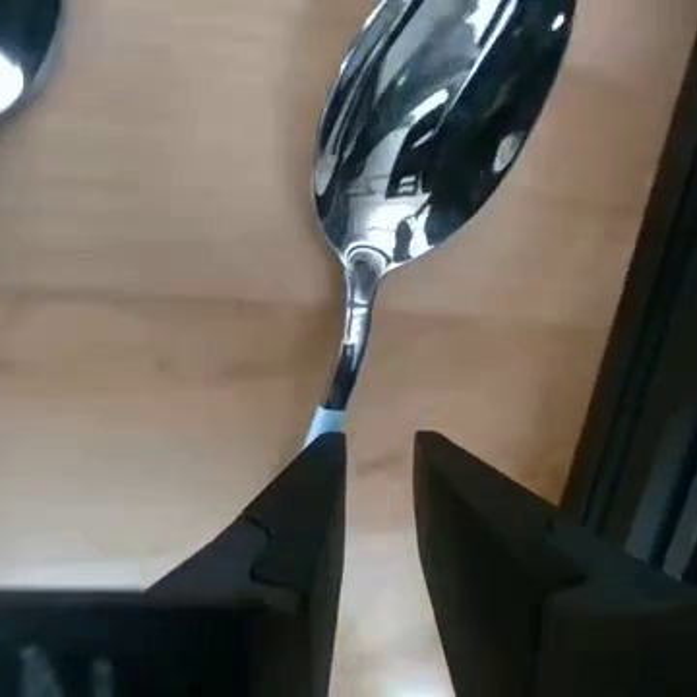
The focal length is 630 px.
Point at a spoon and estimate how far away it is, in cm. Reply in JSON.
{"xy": [452, 60], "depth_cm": 9.0}
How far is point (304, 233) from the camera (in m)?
0.10
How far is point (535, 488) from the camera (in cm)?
13.7
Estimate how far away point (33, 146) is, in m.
0.08
